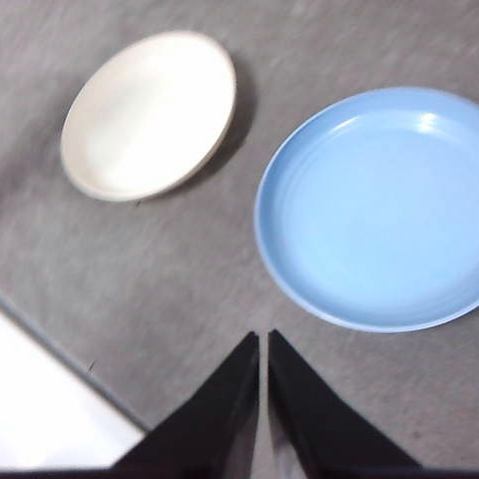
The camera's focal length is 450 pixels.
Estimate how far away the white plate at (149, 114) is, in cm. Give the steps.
Actual size ~ 20.5 cm
Edge pixels: (70, 180), (230, 56)
Apparent size = sqrt((230 - 70)**2 + (180 - 56)**2) = 202 px
Depth = focal length * actual size / apparent size = 450 * 20.5 / 202 = 45.7 cm
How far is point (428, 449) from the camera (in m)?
0.287
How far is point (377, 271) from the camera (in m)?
0.338
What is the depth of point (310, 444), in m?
0.072
